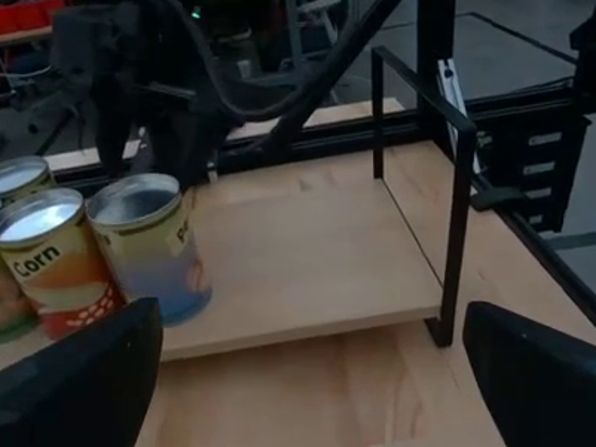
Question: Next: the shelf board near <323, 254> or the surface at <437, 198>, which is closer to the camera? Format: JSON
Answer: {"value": "shelf board near <323, 254>"}

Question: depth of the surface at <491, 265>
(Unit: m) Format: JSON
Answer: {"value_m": 0.448}

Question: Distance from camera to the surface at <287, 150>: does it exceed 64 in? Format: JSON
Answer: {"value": false}

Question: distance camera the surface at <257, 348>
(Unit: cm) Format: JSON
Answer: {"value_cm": 39.4}

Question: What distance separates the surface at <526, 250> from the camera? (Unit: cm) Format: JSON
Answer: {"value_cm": 46.0}

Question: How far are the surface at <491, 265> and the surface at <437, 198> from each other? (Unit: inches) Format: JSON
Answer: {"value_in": 4.9}

